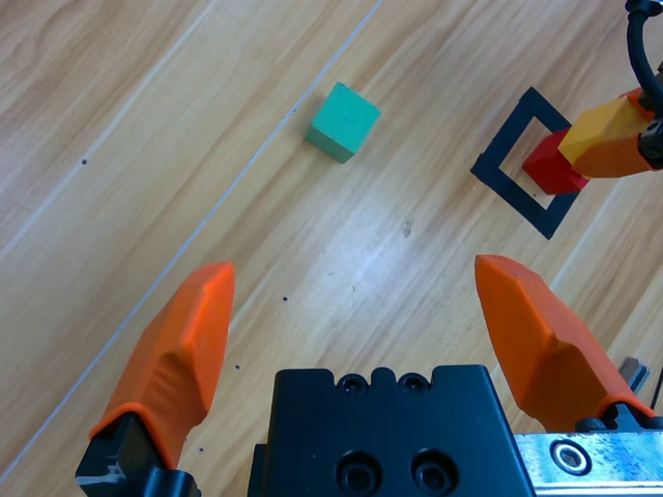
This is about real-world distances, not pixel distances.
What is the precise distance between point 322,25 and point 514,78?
0.182 m

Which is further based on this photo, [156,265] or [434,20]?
[434,20]

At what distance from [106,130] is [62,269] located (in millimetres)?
111

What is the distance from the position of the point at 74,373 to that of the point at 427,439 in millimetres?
326

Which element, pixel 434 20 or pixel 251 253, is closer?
pixel 251 253

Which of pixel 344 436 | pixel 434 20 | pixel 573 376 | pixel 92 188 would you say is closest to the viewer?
pixel 344 436

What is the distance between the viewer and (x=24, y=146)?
300mm

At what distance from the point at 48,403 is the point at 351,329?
240 mm

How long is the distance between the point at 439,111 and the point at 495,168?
0.241ft

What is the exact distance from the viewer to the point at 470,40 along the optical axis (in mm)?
365

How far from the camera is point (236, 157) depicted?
32.9cm

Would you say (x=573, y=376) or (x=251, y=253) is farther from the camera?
(x=251, y=253)

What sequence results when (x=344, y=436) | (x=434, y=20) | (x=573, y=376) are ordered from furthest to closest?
(x=434, y=20)
(x=573, y=376)
(x=344, y=436)

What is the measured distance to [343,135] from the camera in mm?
303

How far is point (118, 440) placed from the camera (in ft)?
0.237

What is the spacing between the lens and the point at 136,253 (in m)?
0.315

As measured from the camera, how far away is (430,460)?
0.066 m

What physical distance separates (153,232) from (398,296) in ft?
0.682

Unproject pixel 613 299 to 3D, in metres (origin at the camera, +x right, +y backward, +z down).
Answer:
(0.279, -0.397, 0.047)

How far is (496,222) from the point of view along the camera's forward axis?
1.222ft

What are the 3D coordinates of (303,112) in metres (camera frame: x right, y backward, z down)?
(-0.023, -0.338, -0.116)

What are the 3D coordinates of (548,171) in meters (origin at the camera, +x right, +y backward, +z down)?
(0.190, -0.354, -0.070)

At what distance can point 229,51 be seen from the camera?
32.6 cm
